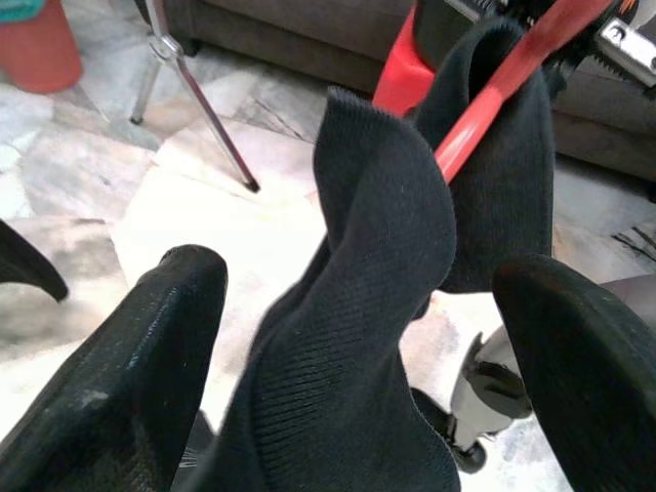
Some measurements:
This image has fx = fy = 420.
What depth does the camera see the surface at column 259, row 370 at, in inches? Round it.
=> 3 in
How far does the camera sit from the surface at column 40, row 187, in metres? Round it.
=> 1.01 m
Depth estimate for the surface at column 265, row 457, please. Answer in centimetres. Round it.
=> 7 cm
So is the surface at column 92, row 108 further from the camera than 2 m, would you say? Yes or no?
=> no
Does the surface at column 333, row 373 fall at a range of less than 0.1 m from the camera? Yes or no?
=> yes
